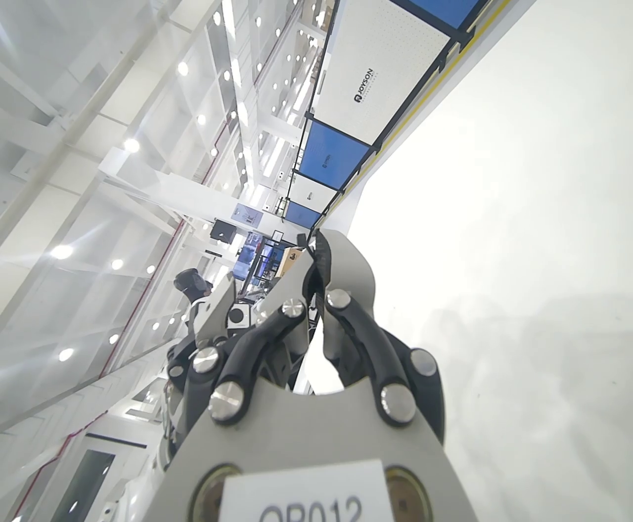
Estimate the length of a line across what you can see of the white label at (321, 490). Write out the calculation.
True span ~ 3.2 cm
Opposite edges: (223, 490), (386, 490)
Span in pixels = 386 - 223 = 163 px
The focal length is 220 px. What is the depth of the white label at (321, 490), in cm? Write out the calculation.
Depth = focal length * true span / span in pixels = 220 * 3.2 / 163 = 4.3 cm
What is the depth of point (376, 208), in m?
0.52
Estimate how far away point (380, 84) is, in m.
2.27
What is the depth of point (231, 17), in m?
3.80
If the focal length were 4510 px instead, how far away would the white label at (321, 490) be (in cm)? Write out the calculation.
Depth = focal length * true span / span in pixels = 4510 * 3.2 / 163 = 88.5 cm
